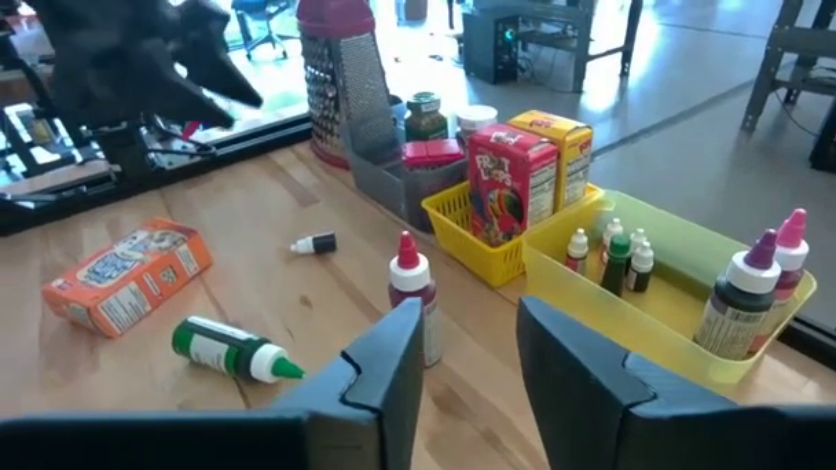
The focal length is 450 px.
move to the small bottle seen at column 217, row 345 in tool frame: Left: 7.1 in, down: 5.4 in, forward: 7.8 in
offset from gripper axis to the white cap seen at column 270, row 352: Left: 5.4 in, down: 5.5 in
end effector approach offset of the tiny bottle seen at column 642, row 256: 10.3 in
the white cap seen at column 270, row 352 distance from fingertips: 10.8 in
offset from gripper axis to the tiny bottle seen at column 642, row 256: Right: 6.6 in, down: 3.5 in
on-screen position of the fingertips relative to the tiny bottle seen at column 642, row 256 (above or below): Below
